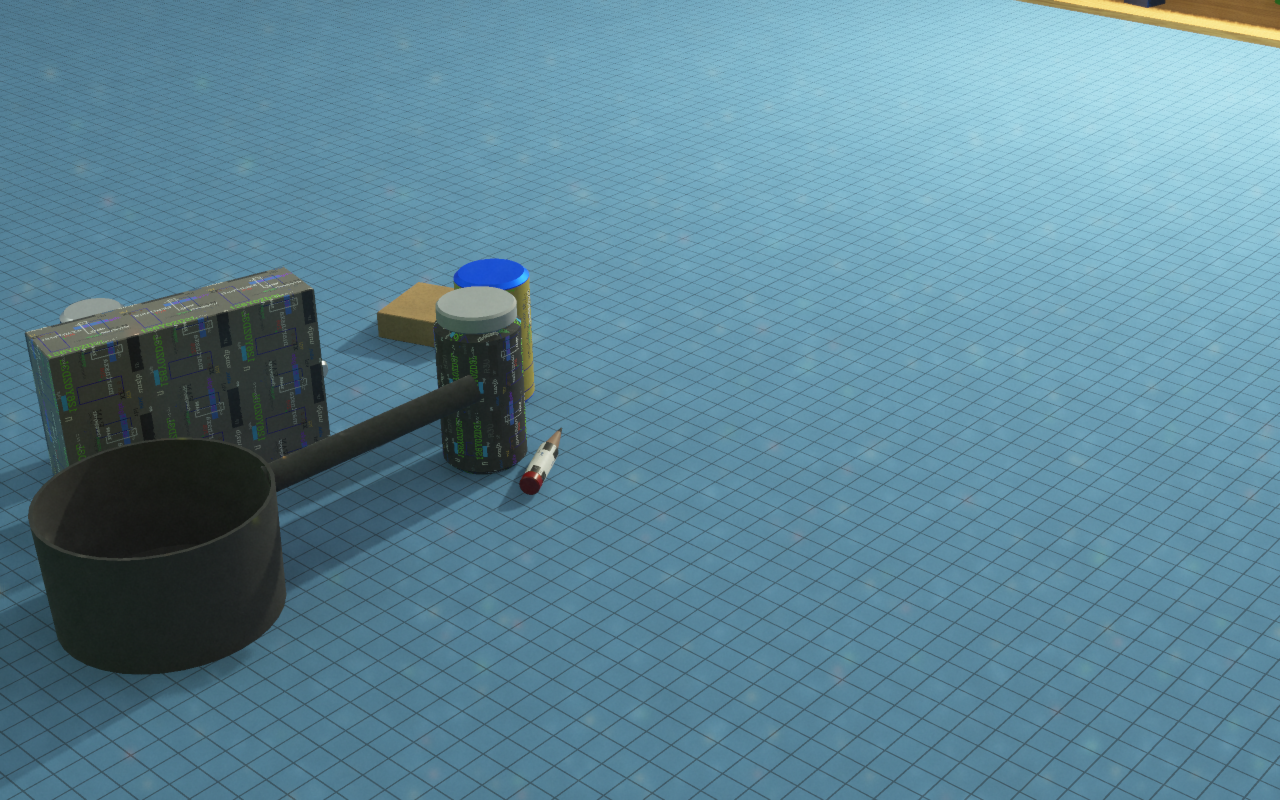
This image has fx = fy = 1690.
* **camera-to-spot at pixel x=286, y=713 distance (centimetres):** 113
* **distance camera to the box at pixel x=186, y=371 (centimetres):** 132
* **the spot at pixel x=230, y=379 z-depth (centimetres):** 135
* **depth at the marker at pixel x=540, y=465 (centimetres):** 139
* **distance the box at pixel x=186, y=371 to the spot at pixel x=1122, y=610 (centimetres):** 73
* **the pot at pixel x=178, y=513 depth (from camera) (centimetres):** 130
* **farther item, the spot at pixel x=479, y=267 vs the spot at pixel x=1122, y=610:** spot at pixel x=479, y=267
